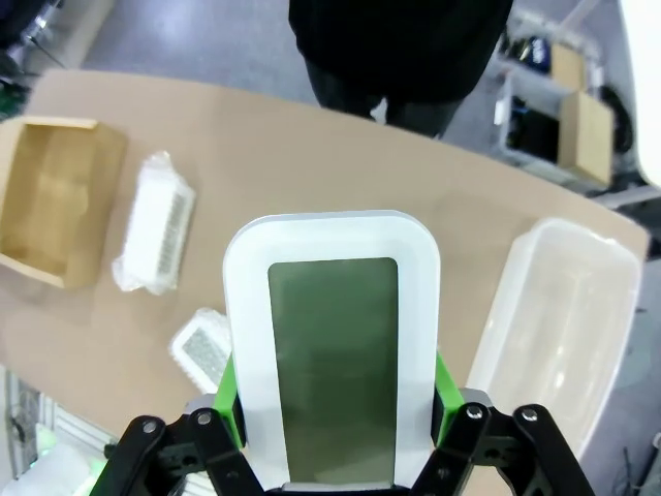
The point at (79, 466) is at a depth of 615 mm.
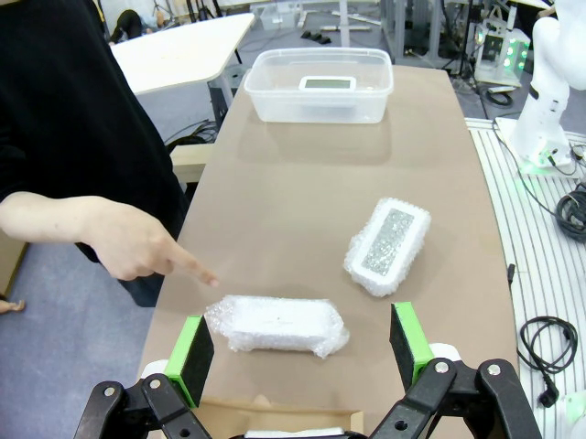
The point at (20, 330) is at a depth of 1485 mm.
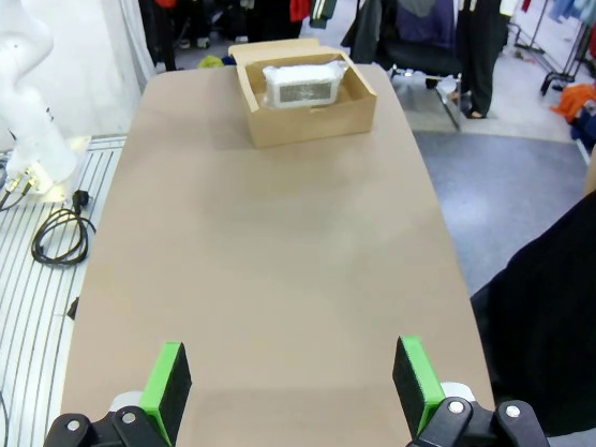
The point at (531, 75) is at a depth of 2844 mm.
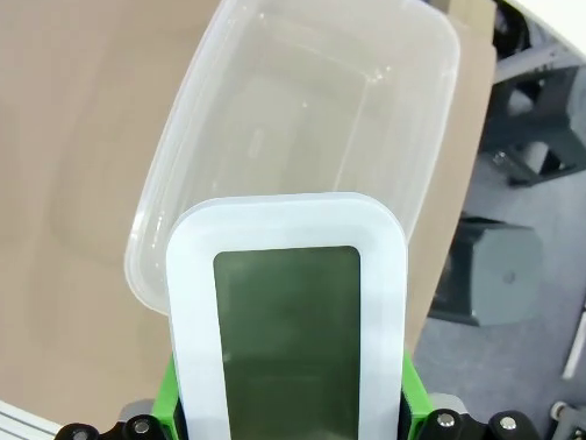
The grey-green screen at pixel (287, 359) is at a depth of 107 mm.
